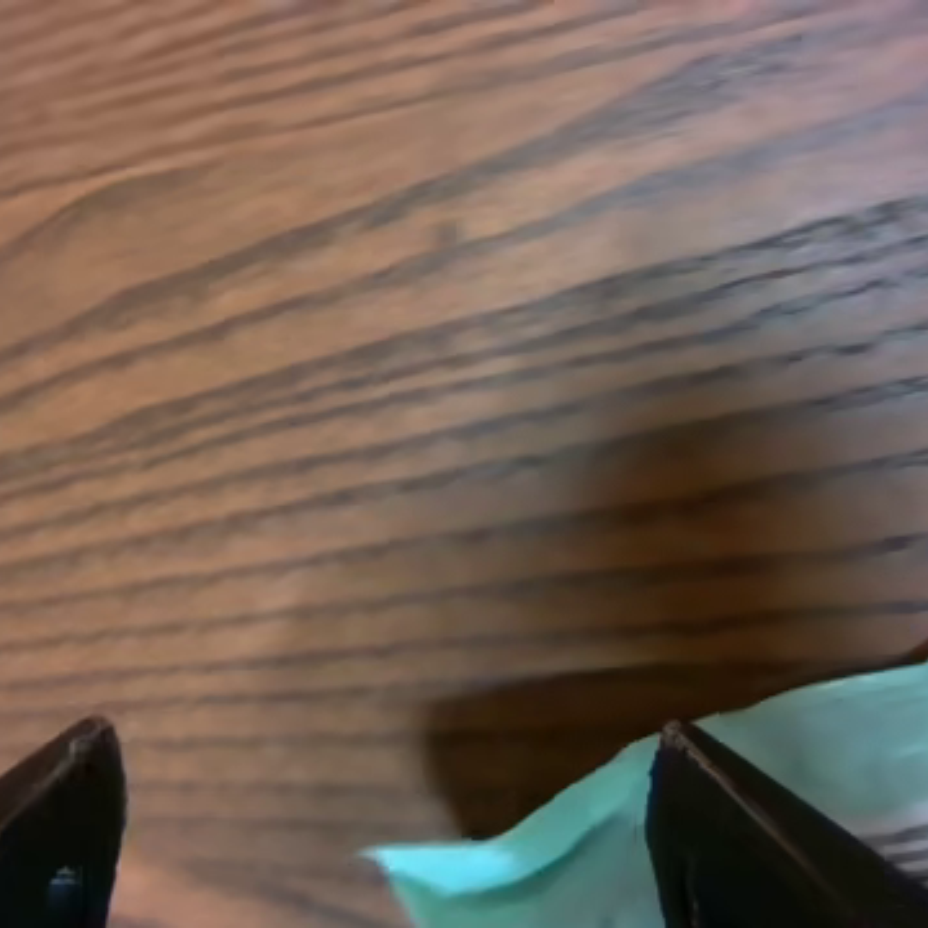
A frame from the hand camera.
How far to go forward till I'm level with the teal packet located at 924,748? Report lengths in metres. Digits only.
0.009

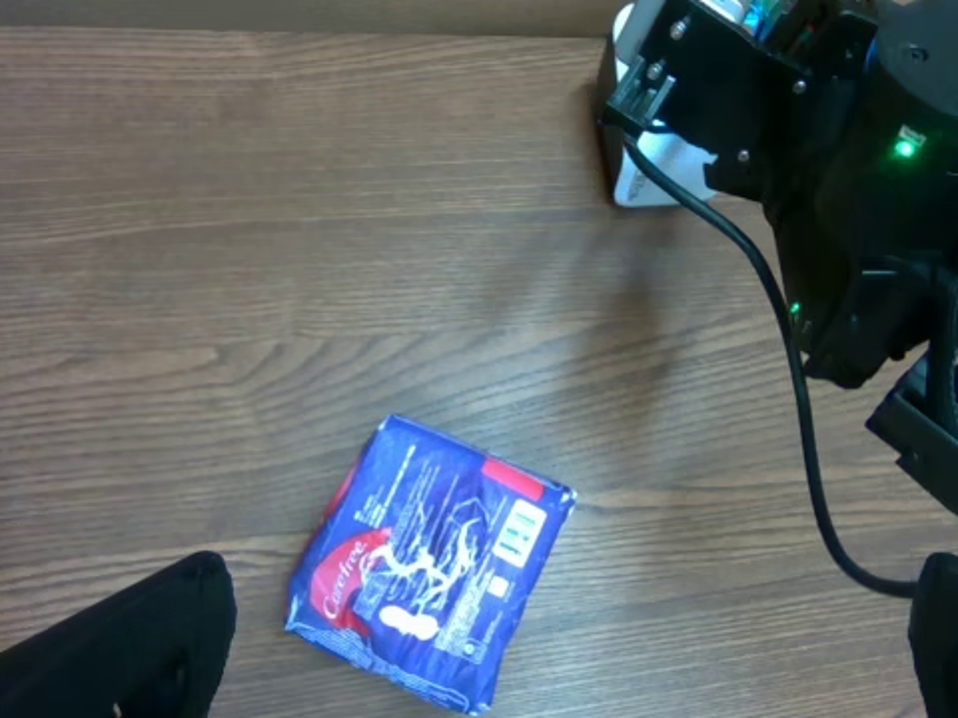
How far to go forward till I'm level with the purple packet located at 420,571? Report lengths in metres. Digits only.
0.185

